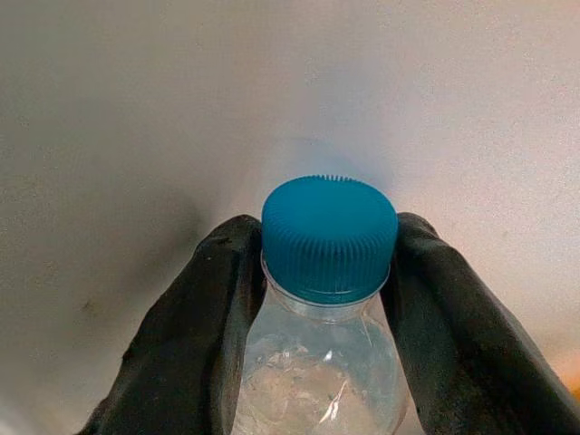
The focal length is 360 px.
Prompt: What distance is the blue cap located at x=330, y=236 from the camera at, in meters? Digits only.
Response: 0.075

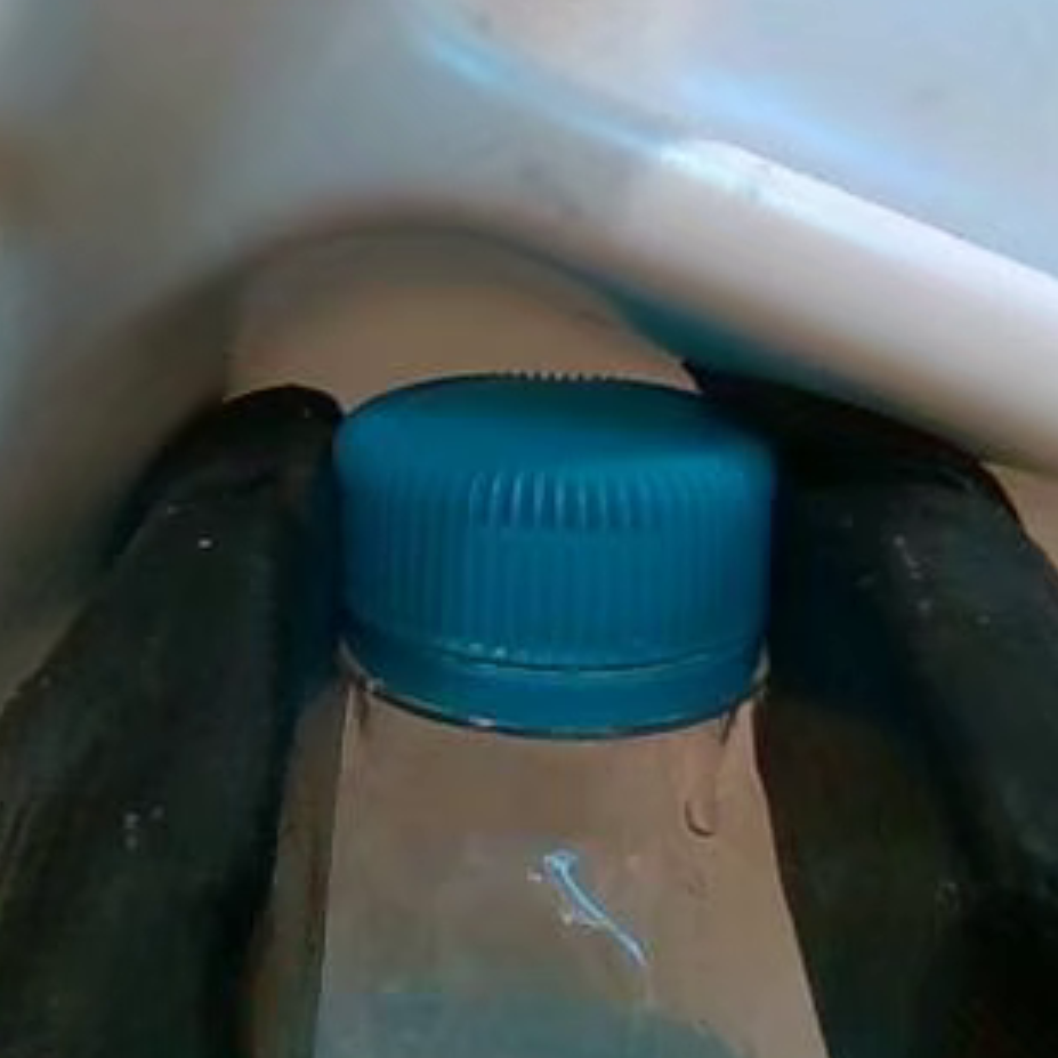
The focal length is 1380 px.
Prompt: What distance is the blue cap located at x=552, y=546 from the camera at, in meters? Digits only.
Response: 0.078

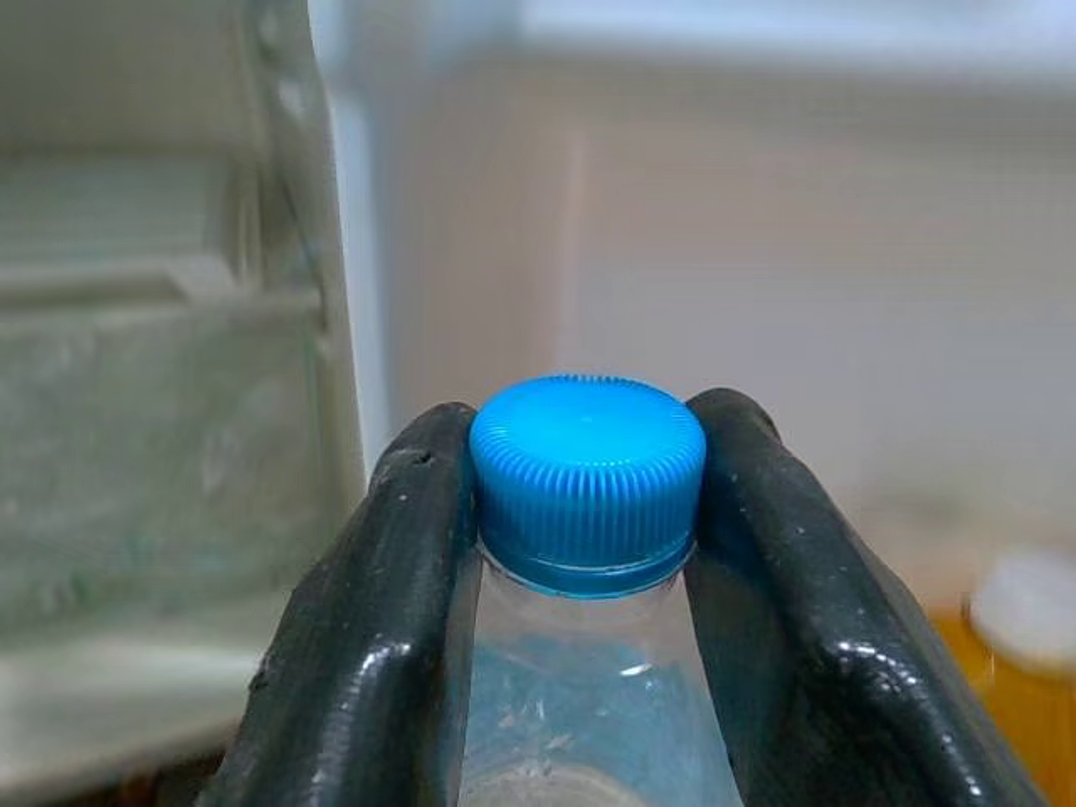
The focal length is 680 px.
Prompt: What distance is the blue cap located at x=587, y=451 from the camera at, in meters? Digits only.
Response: 0.079

